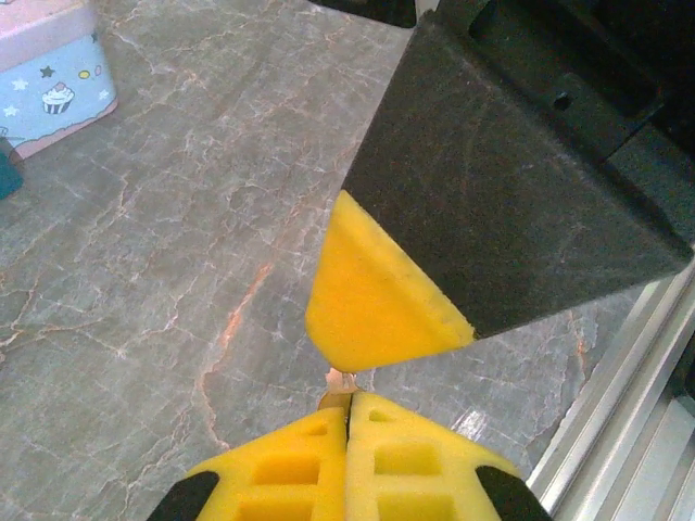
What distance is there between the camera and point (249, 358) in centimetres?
22.8

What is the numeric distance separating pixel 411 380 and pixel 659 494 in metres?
0.175

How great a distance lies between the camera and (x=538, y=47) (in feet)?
0.214

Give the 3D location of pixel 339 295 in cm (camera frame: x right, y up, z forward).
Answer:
(-0.1, -0.7, 8.3)

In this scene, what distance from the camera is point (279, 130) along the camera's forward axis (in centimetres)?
28.5

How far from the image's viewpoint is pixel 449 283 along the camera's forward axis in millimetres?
71

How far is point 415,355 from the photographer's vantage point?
7.7 cm

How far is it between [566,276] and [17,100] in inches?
9.80

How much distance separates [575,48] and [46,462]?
0.242 m

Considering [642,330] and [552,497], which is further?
[642,330]

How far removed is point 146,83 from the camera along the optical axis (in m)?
0.271

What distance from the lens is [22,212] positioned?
0.224m

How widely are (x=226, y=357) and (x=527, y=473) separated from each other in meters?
0.184

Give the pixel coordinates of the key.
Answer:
[339, 380]

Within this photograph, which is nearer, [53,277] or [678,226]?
[678,226]

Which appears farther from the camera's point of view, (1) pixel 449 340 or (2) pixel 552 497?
(2) pixel 552 497

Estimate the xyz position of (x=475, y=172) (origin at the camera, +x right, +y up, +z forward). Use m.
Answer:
(0.021, 0.014, 0.068)

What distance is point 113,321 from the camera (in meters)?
0.217
